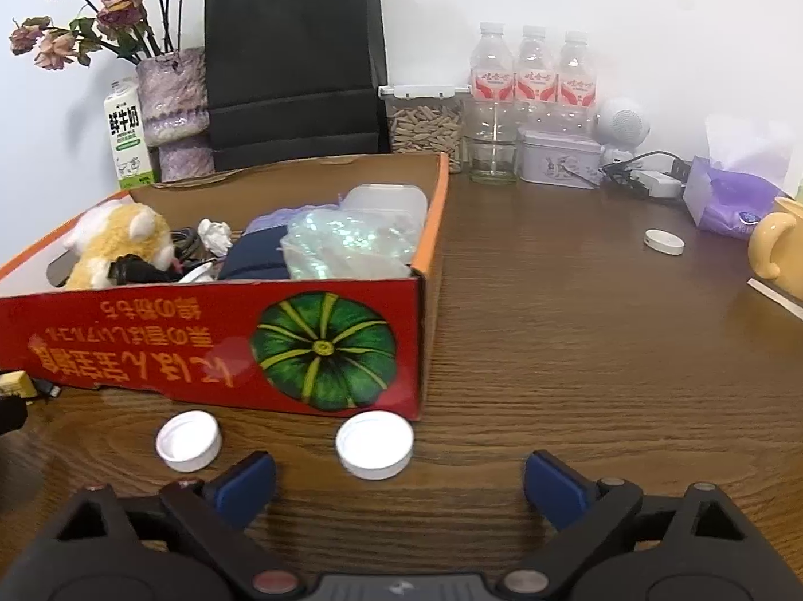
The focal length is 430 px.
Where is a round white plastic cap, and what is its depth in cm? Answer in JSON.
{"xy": [373, 444], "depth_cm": 16.4}
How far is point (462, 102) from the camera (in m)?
0.481
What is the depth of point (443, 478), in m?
0.162
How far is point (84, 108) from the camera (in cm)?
58.5
